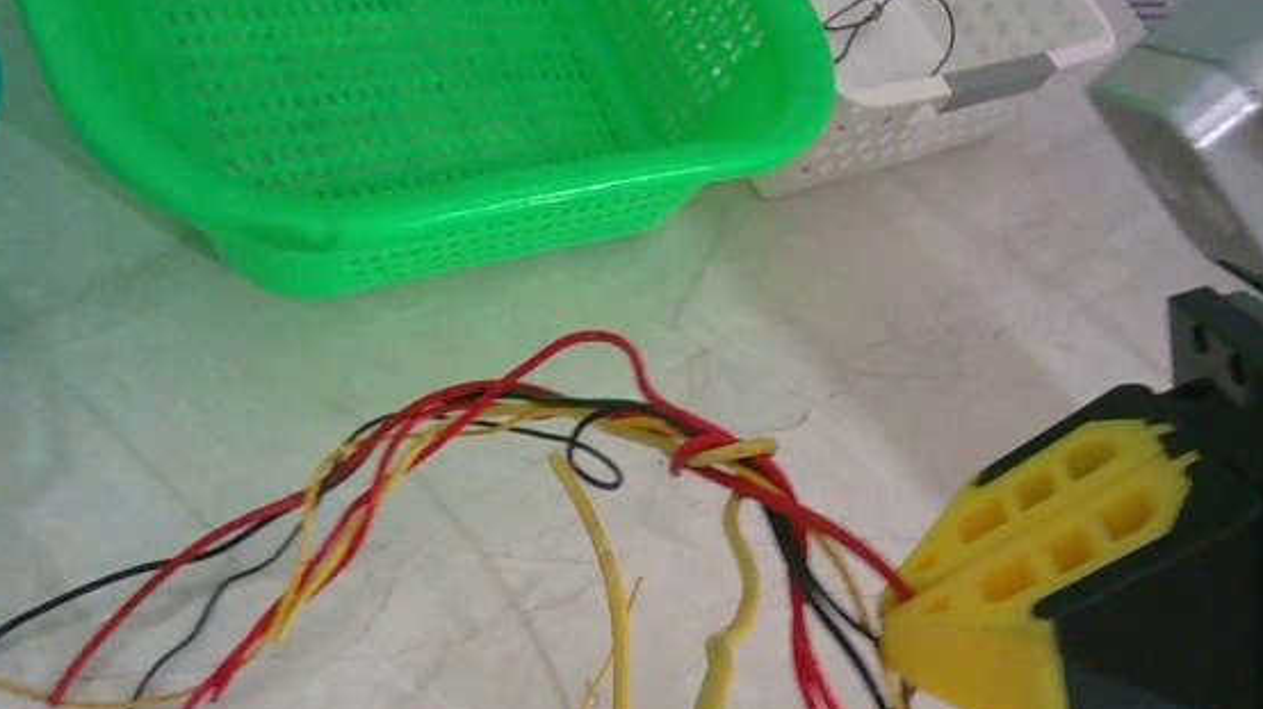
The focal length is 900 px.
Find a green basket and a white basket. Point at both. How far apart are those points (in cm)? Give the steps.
Green basket: pixel (370, 110), depth ~ 37.2 cm
White basket: pixel (1029, 19), depth ~ 49.4 cm
Offset in the image plane ~ 33.9 cm
Depth offset = 49.4 - 37.2 = 12.2 cm
Distance = sqrt(offset in the image plane**2 + depth offset**2) = sqrt(33.9**2 + 12.2**2) = 36.0 cm
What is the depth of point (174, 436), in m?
0.303
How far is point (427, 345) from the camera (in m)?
0.349
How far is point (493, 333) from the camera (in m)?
0.361
